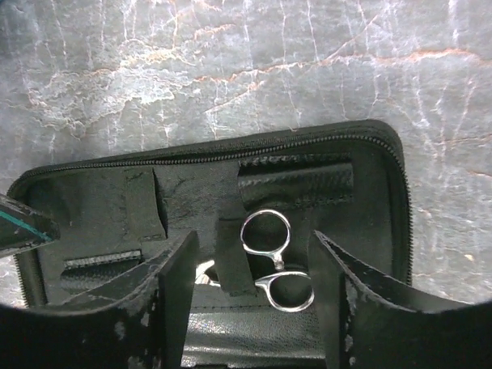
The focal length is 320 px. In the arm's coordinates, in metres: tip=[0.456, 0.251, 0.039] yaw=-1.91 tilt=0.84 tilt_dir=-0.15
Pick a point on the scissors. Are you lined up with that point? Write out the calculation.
Scissors: pixel (269, 281)
Where the gripper would land if lowered straight down: (256, 236)
Offset right in the picture: about 0.006 m
Offset up in the picture: about -0.022 m
Picture right, in the arm's axes = (cos(yaw), sin(yaw)) = (cos(-1.91), sin(-1.91)) = (-0.333, -0.943)
Picture up, in the arm's axes = (-sin(yaw), cos(yaw)) = (0.943, -0.333)
Move = offset right * picture right + offset up * picture up = 0.006 * (-0.333, -0.943) + (-0.022) * (0.943, -0.333) = (-0.023, 0.002) m
New position = tip + move = (0.456, 0.251) + (-0.023, 0.002) = (0.433, 0.253) m
Length of the move = sqrt((-0.023)^2 + 0.002^2) = 0.023 m
Lined up (within 0.02 m)? 0.023 >= 0.02, so no
